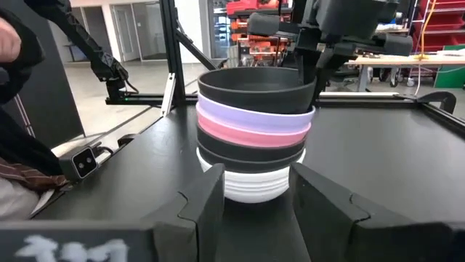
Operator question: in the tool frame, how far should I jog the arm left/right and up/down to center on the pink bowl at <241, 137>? 0.2 cm left; 3.4 cm down
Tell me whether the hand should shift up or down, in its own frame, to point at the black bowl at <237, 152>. down
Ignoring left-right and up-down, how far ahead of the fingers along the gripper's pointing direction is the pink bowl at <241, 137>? 13.1 cm
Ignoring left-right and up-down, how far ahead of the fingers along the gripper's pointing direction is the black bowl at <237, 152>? 13.3 cm
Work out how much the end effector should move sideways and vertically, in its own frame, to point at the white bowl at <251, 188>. 0.9 cm right; 9.6 cm down
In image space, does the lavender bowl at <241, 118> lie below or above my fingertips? above
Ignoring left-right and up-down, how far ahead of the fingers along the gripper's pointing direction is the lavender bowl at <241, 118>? 13.0 cm
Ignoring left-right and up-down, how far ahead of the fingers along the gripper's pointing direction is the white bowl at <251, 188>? 12.9 cm
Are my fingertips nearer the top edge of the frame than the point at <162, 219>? yes
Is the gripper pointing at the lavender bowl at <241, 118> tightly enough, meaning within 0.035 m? yes
